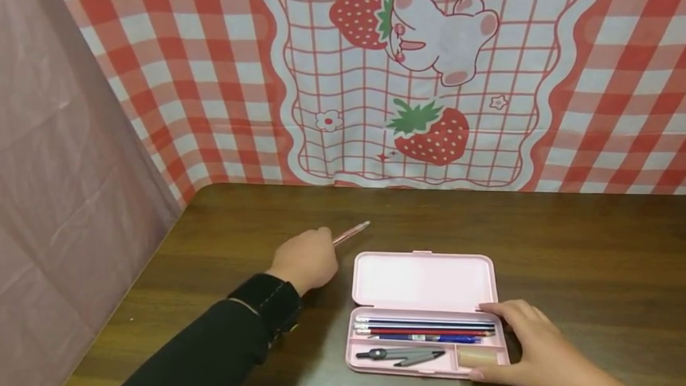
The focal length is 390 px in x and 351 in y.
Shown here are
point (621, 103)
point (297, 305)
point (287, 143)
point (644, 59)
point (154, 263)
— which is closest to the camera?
point (297, 305)

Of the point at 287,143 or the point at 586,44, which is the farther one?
the point at 287,143

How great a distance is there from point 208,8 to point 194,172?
354 millimetres

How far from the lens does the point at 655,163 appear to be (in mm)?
631

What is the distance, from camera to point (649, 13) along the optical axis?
469 millimetres

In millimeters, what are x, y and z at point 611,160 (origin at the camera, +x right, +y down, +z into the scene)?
(451, -60, 635)

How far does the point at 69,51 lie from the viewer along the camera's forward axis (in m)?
0.494

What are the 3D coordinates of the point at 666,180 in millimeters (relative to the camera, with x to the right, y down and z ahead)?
(558, -23, 652)

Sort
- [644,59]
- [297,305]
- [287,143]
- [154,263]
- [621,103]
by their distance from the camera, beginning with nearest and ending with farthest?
1. [297,305]
2. [644,59]
3. [621,103]
4. [154,263]
5. [287,143]

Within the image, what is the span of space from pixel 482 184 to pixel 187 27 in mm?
574

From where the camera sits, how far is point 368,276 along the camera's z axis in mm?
564

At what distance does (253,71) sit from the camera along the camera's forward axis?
0.616 meters

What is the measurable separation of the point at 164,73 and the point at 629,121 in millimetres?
734

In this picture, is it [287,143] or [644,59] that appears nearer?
[644,59]

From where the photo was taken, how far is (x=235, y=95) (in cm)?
65.1

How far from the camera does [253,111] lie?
0.676m

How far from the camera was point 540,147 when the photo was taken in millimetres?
647

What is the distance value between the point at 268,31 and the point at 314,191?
1.136ft

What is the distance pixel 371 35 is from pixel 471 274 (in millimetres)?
410

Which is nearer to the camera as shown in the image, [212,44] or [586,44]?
[586,44]

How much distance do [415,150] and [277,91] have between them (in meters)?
0.263

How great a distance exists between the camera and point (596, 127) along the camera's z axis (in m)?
0.595

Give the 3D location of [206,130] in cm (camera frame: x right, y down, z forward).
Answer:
(-25.2, -12.7, 72.0)
